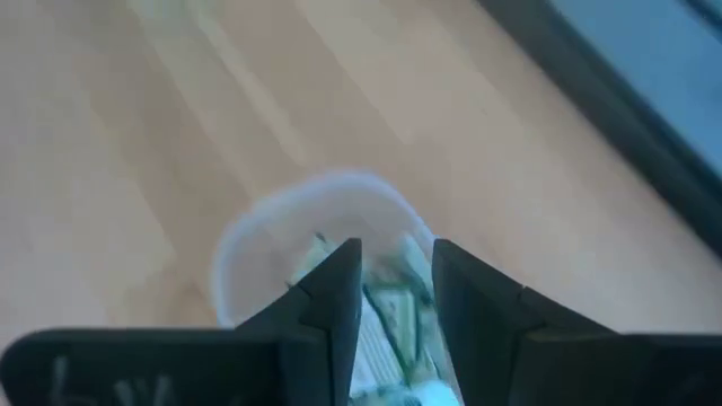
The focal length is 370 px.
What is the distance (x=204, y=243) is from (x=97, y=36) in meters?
0.161

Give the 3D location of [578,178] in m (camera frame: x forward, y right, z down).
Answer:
(0.211, 0.127, -0.014)

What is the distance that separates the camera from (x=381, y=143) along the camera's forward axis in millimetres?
218

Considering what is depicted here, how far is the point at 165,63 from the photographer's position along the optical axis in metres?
0.233

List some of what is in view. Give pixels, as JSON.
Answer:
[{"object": "clear bin", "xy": [254, 244]}]

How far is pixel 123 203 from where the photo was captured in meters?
0.210

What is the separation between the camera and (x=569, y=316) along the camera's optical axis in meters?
0.064

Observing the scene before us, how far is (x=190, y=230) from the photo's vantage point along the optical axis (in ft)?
0.676

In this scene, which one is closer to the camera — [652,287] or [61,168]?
[652,287]

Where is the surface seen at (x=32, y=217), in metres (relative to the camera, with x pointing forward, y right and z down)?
(0.209, -0.189, 0.009)

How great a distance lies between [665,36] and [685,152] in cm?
8.3

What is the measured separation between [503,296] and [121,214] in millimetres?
215

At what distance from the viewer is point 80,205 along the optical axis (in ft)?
0.690

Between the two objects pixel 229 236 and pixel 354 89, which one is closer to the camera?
pixel 229 236

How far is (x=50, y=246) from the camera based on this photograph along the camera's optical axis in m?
0.204

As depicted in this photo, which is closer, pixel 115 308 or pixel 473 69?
pixel 115 308

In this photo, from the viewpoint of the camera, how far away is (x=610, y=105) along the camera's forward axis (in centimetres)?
21.2

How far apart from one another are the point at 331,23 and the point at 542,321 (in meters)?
0.230
